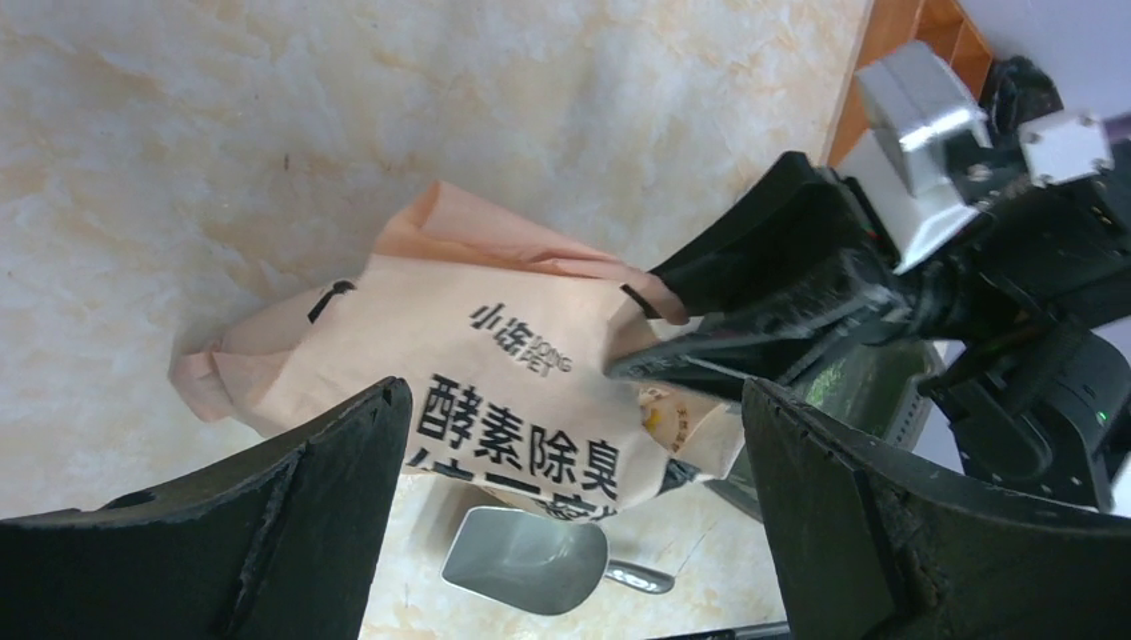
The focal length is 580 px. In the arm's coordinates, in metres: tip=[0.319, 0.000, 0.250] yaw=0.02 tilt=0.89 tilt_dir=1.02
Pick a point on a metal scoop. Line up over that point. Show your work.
Metal scoop: pixel (528, 560)
Spot straight below the gripper: (355, 298)
Gap right in the picture ~ 0.124 m
Gap up in the picture ~ -0.221 m
Picture right, in the arm's axes = (cos(yaw), sin(yaw)) = (cos(0.02), sin(0.02)) = (1.000, 0.020)
Picture up, in the arm's axes = (-sin(yaw), cos(yaw)) = (-0.020, 1.000)
Move = gap right * picture right + gap up * picture up = 0.124 * (1.000, 0.020) + (-0.221) * (-0.020, 1.000) = (0.128, -0.219) m
New position = tip + move = (0.319, 0.000) + (0.128, -0.219) = (0.447, -0.219) m
Length of the move = sqrt(0.128**2 + (-0.219)**2) = 0.254 m
Lined up to begin with (within 0.02 m)? 0.254 >= 0.02, so no
